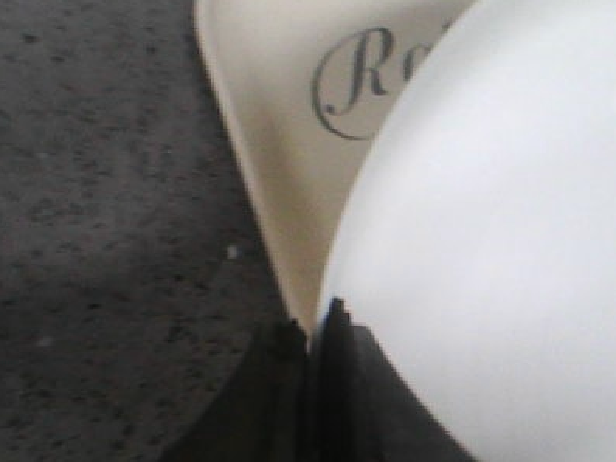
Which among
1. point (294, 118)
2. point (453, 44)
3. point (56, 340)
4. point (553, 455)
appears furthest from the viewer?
point (294, 118)

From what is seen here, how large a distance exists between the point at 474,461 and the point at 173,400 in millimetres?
127

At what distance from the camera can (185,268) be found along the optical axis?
7.91 inches

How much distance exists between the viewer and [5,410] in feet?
0.61

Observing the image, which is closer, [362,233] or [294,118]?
[362,233]

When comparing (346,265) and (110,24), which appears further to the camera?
(110,24)

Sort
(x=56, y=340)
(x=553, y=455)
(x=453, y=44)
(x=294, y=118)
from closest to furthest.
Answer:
(x=453, y=44), (x=553, y=455), (x=56, y=340), (x=294, y=118)

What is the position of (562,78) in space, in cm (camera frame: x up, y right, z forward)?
(3.1, 5.1, 15.1)

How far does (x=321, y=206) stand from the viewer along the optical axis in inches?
8.29

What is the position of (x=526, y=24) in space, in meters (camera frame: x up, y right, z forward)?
(0.040, 0.042, 0.145)

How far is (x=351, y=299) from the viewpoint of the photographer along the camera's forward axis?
14.5cm

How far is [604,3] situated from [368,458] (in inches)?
4.32

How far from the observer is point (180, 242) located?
0.20 meters

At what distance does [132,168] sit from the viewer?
0.664 feet

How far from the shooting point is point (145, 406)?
193 millimetres

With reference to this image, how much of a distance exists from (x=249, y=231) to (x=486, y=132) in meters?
0.08

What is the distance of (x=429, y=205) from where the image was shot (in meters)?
0.15

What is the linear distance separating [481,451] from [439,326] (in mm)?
29

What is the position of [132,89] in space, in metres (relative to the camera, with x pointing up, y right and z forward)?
(0.039, -0.048, 0.206)

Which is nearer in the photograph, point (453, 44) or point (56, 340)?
point (453, 44)

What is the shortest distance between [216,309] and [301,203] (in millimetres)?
37

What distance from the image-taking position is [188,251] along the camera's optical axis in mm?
202

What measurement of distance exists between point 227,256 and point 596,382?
0.10 m
